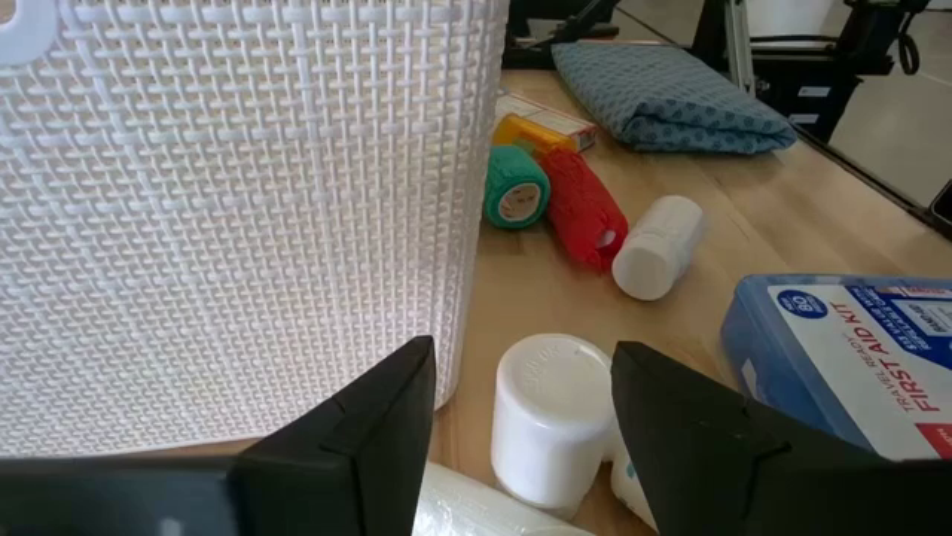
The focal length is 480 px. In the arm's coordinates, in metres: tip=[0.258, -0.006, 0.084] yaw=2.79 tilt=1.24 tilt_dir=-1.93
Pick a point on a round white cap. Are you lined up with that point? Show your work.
Round white cap: at (646, 265)
Spot straight below the gripper: (502, 520)
Error right in the image ≈ 0.090 m
Error up in the image ≈ 0.151 m
Image right, in the arm's axes = (cos(yaw), sin(yaw)) = (cos(2.79), sin(2.79)) = (-0.939, 0.344)
Image up, in the arm's axes = (-sin(yaw), cos(yaw)) = (-0.344, -0.939)
Move = error right · image right + error up · image up = 0.090 · (-0.939, 0.344) + 0.151 · (-0.344, -0.939) = (-0.136, -0.111) m
Goal = tip + move = (0.258, -0.006) + (-0.136, -0.111) = (0.122, -0.117) m
Distance to move = √((-0.136)² + (-0.111)²) = 0.176 m
Lined up (within 0.02 m)? 0.176 ≥ 0.02, so no
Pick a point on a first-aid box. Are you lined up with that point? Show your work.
First-aid box: at (838, 340)
Spot straight below the gripper: (502, 520)
Error right in the image ≈ 0.148 m
Error up in the image ≈ 0.072 m
Image right, in the arm's axes = (cos(yaw), sin(yaw)) = (cos(2.79), sin(2.79)) = (-0.939, 0.344)
Image up, in the arm's axes = (-sin(yaw), cos(yaw)) = (-0.344, -0.939)
Move = error right · image right + error up · image up = 0.148 · (-0.939, 0.344) + 0.072 · (-0.344, -0.939) = (-0.164, -0.017) m
Goal = tip + move = (0.258, -0.006) + (-0.164, -0.017) = (0.094, -0.023) m
Distance to move = √((-0.164)² + (-0.017)²) = 0.165 m
Lined up (within 0.02 m)? 0.165 ≥ 0.02, so no
